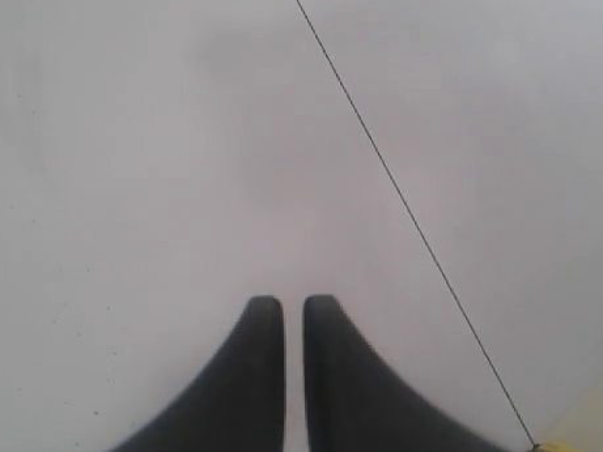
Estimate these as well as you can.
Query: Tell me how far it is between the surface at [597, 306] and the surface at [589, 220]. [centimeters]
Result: Around 12.9cm.
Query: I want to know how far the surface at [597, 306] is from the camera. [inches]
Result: Depth: 38.8in.
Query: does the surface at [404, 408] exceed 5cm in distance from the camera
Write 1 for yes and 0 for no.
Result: 1
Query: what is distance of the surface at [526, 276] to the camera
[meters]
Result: The depth is 0.912m.
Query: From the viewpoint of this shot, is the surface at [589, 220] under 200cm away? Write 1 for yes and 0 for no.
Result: 1
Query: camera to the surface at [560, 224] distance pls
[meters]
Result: Its depth is about 0.958m.
